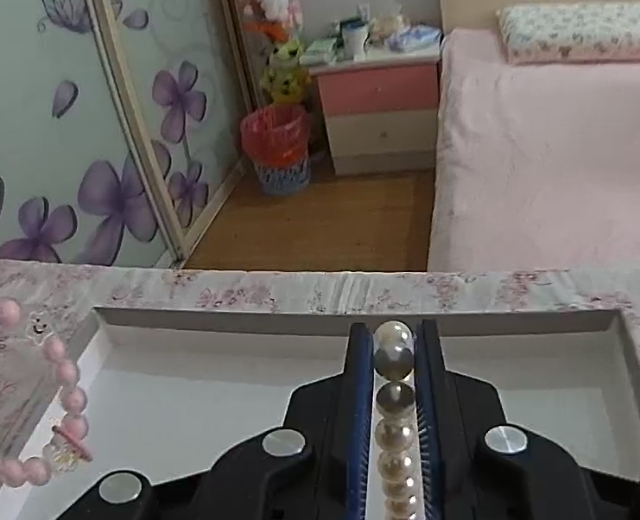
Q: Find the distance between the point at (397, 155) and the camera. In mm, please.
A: about 1950 mm
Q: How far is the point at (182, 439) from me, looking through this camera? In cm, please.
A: about 28.0 cm
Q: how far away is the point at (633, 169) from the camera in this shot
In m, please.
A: about 0.937 m
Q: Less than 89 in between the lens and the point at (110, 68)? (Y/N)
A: Y
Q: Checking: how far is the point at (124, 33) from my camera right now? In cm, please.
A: about 144.6 cm
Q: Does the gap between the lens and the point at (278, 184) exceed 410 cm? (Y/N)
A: N
